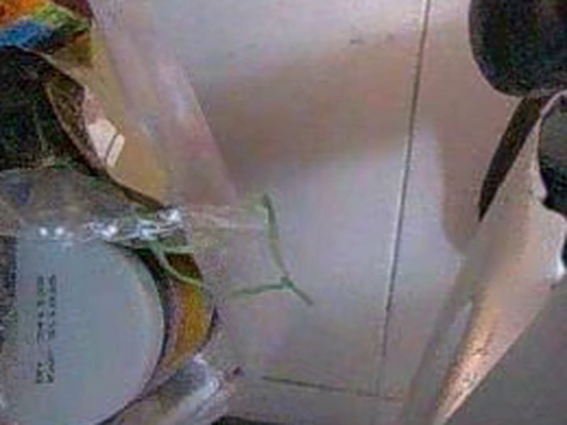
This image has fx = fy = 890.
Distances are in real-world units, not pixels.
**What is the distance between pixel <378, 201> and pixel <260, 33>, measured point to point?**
They're about 0.138 m apart.

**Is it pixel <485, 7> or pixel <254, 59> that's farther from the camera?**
Looks like pixel <254, 59>.

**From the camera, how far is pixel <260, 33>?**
Roughly 0.578 m from the viewpoint.

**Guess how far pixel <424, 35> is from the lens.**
Maybe 0.577 m.

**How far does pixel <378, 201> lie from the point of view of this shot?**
Approximately 0.601 m.

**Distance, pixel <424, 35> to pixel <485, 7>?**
~0.501 m

